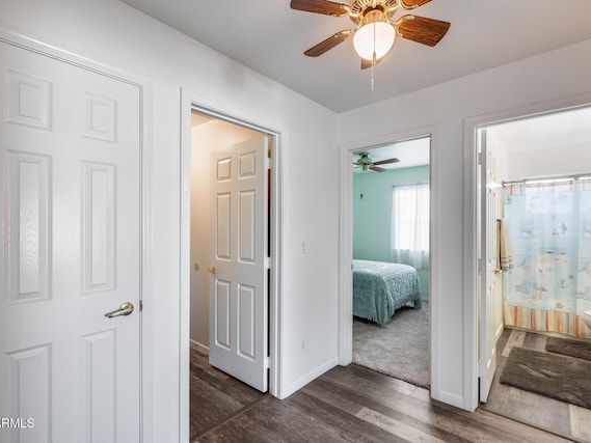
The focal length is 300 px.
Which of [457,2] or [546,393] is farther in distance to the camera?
[546,393]

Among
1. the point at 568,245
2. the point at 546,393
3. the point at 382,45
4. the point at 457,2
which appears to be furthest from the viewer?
the point at 568,245

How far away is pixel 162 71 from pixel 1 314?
4.49ft

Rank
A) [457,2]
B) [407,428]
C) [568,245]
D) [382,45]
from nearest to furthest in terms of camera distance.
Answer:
[382,45]
[457,2]
[407,428]
[568,245]

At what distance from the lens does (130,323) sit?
1.54m

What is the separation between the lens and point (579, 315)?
3.64 meters

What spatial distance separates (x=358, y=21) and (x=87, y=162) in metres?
1.38

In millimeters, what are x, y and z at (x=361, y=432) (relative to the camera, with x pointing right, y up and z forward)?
(439, -1398, 2008)

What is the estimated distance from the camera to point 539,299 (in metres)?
3.88

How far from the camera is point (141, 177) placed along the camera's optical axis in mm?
1571

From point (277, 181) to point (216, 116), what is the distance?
0.67 meters

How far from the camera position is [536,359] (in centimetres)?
311

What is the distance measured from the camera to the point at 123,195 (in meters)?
1.51

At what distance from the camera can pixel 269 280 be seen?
246 centimetres

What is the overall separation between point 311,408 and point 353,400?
352 mm

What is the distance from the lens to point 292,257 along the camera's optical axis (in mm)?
2500

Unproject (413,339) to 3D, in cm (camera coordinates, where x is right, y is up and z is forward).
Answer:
(141, -142, 363)

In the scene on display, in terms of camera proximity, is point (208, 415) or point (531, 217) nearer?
point (208, 415)

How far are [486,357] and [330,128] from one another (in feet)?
7.70

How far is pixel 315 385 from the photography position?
2594 millimetres

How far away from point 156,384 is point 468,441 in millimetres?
1953

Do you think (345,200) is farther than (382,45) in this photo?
Yes

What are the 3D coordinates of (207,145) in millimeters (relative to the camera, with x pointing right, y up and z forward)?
(-961, 823, 3268)
